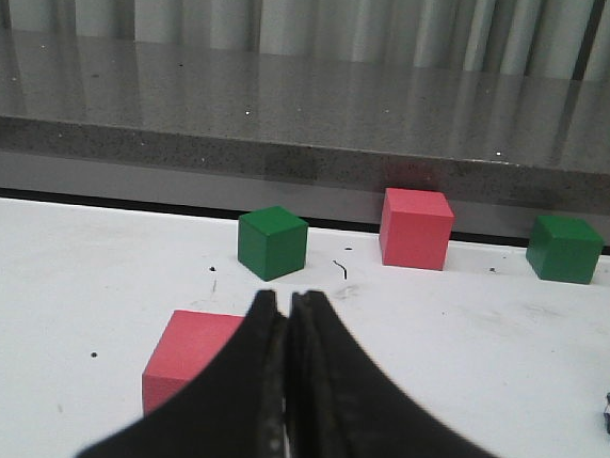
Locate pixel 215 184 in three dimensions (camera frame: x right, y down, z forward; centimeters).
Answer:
(-9.9, -5.0, 57.8)

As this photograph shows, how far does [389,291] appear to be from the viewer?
481 mm

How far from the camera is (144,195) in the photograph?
59.0 centimetres

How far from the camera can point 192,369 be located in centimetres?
28.6

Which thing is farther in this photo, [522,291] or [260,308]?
[522,291]

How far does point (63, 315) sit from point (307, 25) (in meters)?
0.869

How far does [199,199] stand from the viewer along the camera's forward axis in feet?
1.927

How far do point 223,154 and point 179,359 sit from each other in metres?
0.309

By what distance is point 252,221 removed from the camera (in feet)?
1.570

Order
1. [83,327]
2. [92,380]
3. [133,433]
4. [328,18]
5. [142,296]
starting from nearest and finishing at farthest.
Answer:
[133,433]
[92,380]
[83,327]
[142,296]
[328,18]

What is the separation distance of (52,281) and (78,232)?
0.094m

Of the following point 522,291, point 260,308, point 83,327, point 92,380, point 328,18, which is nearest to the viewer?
point 260,308

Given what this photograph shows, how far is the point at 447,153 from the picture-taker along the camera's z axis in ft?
1.850

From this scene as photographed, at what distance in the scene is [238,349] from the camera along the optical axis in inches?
3.65

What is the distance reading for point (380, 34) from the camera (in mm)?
1091

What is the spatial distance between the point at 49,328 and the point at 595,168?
21.24 inches

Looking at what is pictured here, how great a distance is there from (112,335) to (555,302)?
1.260 feet

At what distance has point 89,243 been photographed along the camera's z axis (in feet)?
1.690

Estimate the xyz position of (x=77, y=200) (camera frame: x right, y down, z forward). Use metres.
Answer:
(-0.260, -0.033, 0.596)

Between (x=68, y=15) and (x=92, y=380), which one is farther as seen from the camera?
(x=68, y=15)

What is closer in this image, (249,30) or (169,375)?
(169,375)

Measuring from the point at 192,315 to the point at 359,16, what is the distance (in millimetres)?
891

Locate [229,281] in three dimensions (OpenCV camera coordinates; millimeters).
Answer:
(-68, 47, 475)
